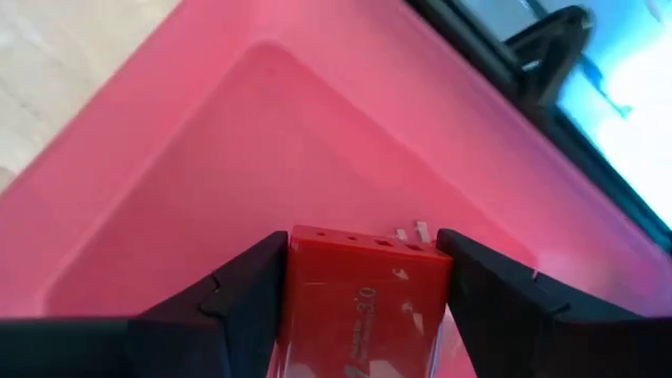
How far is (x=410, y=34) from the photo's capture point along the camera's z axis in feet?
0.68

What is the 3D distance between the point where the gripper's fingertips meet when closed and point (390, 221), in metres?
0.09

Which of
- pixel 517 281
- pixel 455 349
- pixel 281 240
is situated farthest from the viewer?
pixel 455 349

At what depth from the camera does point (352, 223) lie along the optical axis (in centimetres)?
18.6

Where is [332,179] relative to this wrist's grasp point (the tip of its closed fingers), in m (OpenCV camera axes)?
(-0.012, -0.024, 0.075)

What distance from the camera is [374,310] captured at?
8.7 cm

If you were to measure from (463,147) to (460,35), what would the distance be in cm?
6.6

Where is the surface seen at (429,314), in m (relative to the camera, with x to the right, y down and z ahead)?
(0.025, 0.033, 0.089)

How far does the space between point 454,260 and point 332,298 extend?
35 millimetres

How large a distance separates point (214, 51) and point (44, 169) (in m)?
0.09

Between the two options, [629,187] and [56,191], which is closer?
[56,191]

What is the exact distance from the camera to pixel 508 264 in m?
0.08

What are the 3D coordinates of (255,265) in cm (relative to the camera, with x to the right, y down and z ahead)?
(-1.8, 1.8, 8.0)

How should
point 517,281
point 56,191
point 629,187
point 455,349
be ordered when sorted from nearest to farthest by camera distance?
point 517,281
point 56,191
point 455,349
point 629,187

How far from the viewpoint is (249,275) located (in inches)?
2.92

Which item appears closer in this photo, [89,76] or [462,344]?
[89,76]

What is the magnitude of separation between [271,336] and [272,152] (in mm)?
105

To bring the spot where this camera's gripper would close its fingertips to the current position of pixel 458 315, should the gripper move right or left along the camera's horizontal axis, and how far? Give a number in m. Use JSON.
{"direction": "right", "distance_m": 0.023}

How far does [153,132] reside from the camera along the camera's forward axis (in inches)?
6.16

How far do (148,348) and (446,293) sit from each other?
2.91 inches

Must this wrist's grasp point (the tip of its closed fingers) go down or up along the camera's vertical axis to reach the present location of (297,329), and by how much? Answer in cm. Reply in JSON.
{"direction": "down", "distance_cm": 1.7}

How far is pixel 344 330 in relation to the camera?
0.09 m

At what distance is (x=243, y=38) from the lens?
0.566ft

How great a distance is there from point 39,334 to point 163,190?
13.1 centimetres

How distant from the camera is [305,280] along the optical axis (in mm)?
85

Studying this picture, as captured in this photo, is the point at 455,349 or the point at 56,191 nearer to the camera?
the point at 56,191

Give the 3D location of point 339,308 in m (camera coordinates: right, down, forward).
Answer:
(0.001, 0.030, 0.086)
